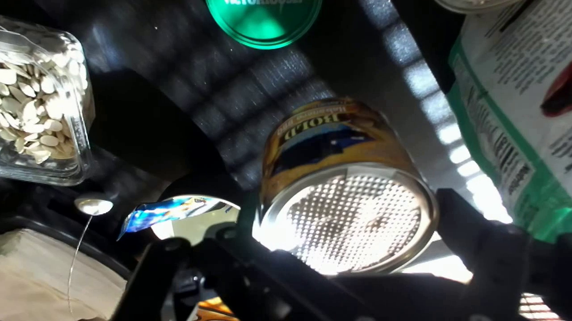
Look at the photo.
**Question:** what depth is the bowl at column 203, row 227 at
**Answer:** 39.7 cm.

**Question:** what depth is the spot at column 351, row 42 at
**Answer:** 27.6 cm.

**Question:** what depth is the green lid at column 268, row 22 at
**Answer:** 25.8 cm.

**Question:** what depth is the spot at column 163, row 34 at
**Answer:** 27.0 cm.

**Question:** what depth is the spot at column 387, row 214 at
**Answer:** 14.8 cm.

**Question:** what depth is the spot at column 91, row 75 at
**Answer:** 29.8 cm.

